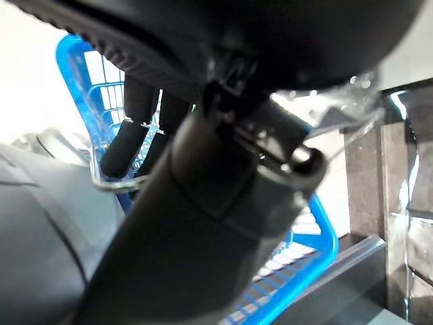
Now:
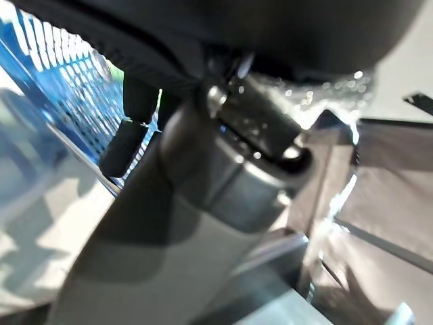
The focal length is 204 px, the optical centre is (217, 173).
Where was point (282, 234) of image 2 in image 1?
[351, 242]
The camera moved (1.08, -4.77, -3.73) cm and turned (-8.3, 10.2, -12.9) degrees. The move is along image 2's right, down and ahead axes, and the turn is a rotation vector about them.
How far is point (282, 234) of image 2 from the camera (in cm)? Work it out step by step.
Match in image 1: (351, 242)
Lens distortion: small
With the camera's turn undone = (351, 242) rotated by (8.3, -10.2, 12.9) degrees = (287, 227)
Parallax in y = 227 - 234 = -7 px, too small to triangulate
Estimated depth ≈ 109.3 cm
